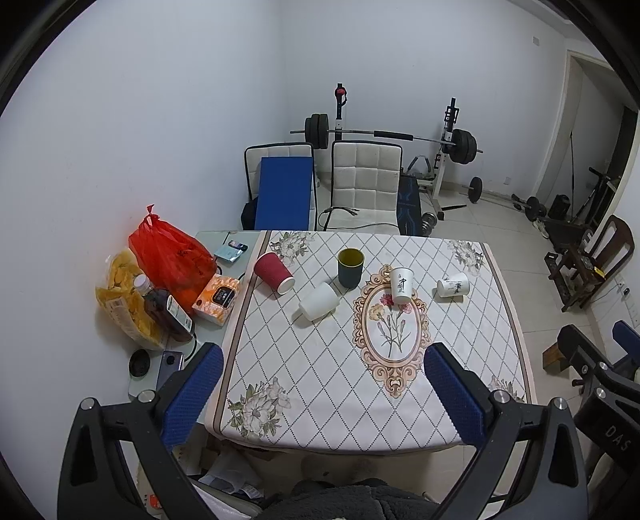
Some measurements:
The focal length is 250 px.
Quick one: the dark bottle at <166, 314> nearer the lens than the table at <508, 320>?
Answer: Yep.
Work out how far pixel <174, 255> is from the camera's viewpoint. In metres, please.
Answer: 0.609 metres.
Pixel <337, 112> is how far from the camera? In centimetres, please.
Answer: 180.0 centimetres.
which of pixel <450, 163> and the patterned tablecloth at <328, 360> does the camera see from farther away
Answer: Pixel <450, 163>.
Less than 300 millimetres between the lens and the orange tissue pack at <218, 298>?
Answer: Nope.
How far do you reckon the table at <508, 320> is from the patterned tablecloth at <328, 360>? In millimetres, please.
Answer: 593 millimetres.
